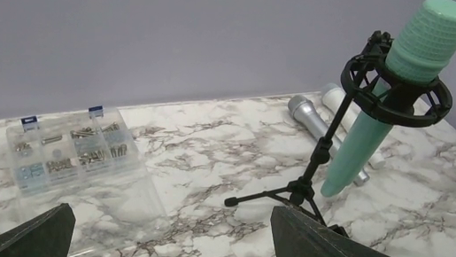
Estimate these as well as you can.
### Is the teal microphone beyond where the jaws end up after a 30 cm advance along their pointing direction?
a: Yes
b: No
b

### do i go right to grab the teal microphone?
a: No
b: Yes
b

